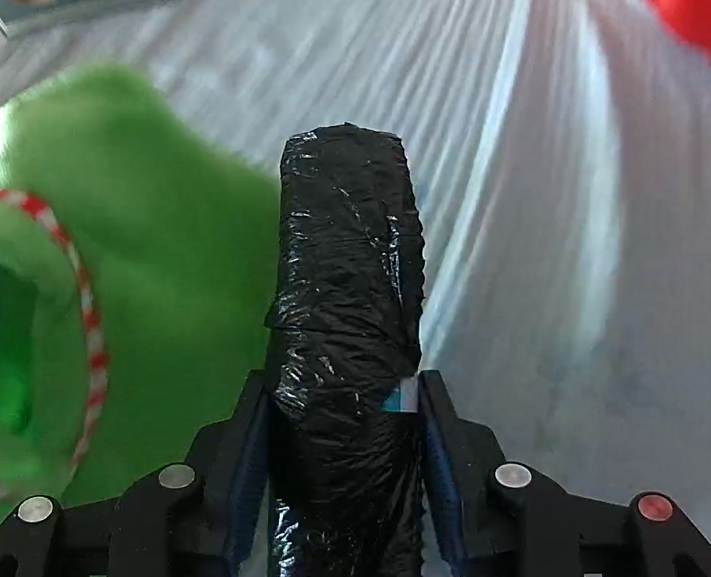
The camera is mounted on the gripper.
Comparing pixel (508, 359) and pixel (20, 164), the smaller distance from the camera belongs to pixel (20, 164).
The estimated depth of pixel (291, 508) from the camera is 9.3 cm.
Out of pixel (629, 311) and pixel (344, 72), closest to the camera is pixel (629, 311).
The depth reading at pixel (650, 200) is 20.2 cm.
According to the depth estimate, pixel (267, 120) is 26.1 cm from the camera.
